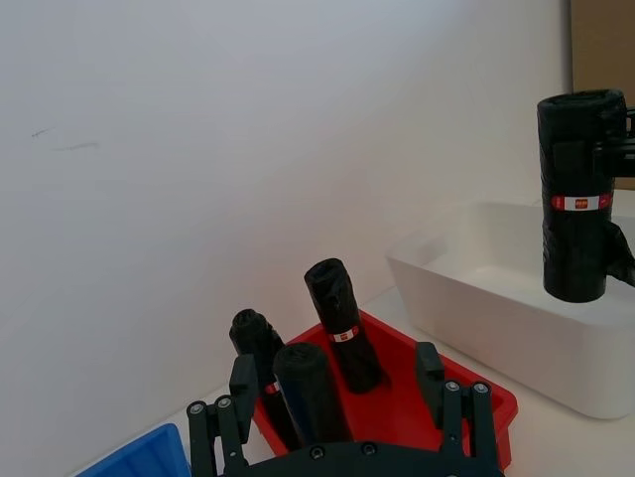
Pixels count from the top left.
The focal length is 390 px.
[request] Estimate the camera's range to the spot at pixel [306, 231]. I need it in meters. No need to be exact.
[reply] About 0.57 meters.
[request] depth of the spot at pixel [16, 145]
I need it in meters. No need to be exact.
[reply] About 0.39 meters.
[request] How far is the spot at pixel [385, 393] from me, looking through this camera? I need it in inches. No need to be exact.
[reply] About 17 inches.
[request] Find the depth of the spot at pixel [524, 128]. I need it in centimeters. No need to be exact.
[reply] About 76 centimeters.
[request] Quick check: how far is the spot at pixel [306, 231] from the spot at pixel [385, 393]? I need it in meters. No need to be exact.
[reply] About 0.24 meters.
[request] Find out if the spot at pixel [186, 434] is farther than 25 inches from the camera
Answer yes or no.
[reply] No.
